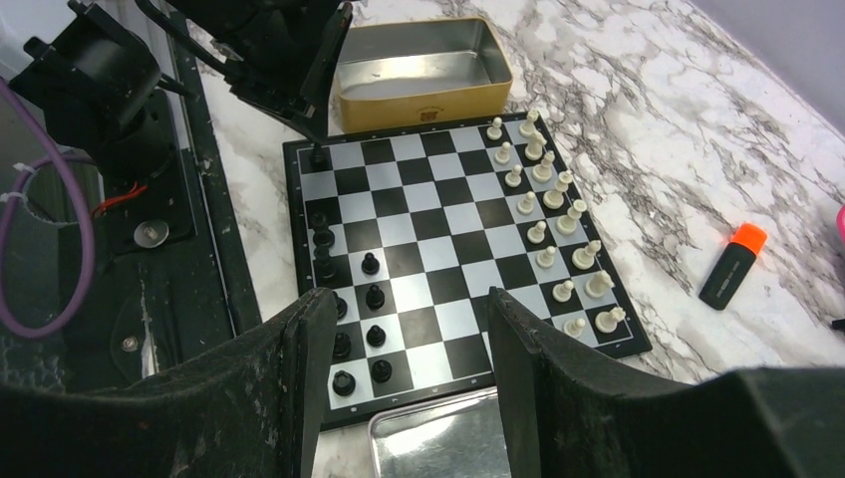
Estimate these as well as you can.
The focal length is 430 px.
Measured left/right from the fingertips, the silver tray at (439, 444) sits 1.7 cm right.
Looking down the gripper's axis, the fingertips are behind the silver tray at (439, 444) by 1.1 cm.
